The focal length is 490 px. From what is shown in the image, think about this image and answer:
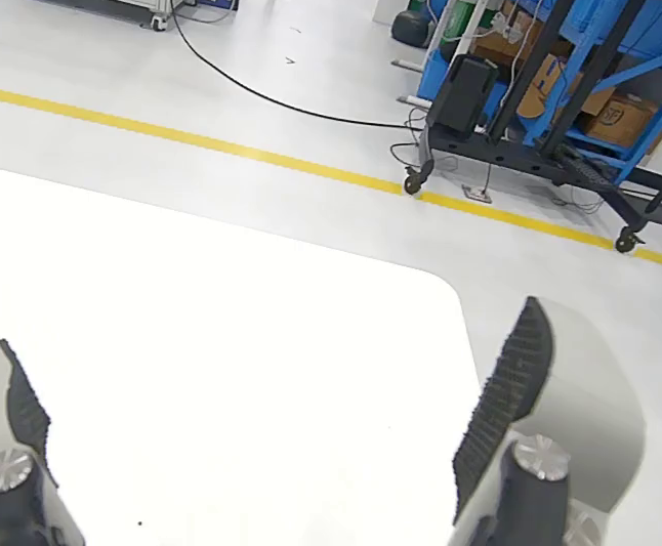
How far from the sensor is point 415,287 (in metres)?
0.456

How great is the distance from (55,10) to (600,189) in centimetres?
304.0

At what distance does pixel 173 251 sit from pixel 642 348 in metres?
1.827

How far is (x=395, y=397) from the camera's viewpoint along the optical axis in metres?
0.352

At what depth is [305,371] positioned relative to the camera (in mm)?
343

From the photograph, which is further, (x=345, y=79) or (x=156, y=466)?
(x=345, y=79)

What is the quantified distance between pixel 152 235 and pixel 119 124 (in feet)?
5.926

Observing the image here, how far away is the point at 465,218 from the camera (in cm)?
210.2

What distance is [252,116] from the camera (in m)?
2.316

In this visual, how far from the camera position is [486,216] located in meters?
2.161

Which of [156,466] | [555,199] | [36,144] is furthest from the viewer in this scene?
[555,199]

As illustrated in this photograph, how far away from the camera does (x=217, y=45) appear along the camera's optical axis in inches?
114.71

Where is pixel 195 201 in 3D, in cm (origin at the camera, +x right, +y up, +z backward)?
(-45.4, 25.4, -169.3)

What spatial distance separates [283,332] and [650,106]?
9.837ft

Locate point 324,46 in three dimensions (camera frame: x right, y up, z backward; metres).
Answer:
(-0.020, 1.497, -3.368)

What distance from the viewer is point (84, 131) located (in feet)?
6.053

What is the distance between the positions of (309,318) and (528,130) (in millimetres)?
2699

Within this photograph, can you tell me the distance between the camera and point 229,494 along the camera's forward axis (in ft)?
0.856

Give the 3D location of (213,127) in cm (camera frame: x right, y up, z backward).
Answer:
(-48.9, 63.9, -214.2)

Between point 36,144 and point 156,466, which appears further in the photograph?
point 36,144

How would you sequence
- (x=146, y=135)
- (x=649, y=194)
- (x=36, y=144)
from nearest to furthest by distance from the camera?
(x=36, y=144) < (x=146, y=135) < (x=649, y=194)

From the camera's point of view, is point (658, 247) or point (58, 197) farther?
point (658, 247)

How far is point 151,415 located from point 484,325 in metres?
1.465
